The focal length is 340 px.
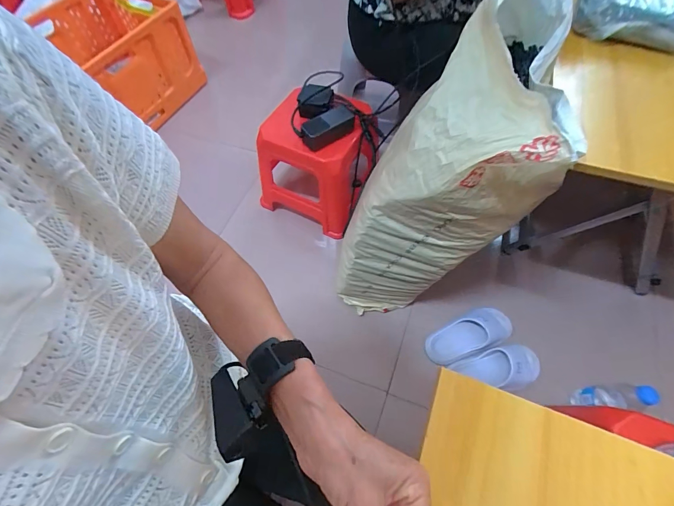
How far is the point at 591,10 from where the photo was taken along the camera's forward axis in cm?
68.7

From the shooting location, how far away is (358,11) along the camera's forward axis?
849 millimetres

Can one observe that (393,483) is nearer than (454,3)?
Yes

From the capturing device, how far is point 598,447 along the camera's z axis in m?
0.316

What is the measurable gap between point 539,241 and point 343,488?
943 millimetres

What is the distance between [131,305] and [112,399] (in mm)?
70

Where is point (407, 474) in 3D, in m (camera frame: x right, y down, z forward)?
(0.047, 0.147, 0.229)

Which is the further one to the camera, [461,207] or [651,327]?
[651,327]

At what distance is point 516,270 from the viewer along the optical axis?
1.000 m

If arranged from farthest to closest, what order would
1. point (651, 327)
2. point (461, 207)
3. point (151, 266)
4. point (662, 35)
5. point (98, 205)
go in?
point (651, 327), point (662, 35), point (461, 207), point (151, 266), point (98, 205)

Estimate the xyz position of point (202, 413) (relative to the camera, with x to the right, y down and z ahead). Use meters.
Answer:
(-0.127, 0.152, 0.326)

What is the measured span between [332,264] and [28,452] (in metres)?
0.861

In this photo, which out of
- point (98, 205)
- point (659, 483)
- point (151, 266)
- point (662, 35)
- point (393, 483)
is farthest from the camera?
point (662, 35)

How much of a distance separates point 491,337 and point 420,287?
0.759ft

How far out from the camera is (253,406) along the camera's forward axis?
275mm

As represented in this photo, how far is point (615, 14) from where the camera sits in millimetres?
644

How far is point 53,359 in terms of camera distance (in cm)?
19.2

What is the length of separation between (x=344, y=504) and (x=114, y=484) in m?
0.193

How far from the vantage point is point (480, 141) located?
0.437 metres

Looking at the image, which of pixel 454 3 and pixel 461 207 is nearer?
pixel 461 207

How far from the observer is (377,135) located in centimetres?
87.3

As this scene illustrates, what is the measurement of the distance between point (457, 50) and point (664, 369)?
0.900 meters

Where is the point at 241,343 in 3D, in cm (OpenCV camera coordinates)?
(-9.0, 8.5, 32.4)
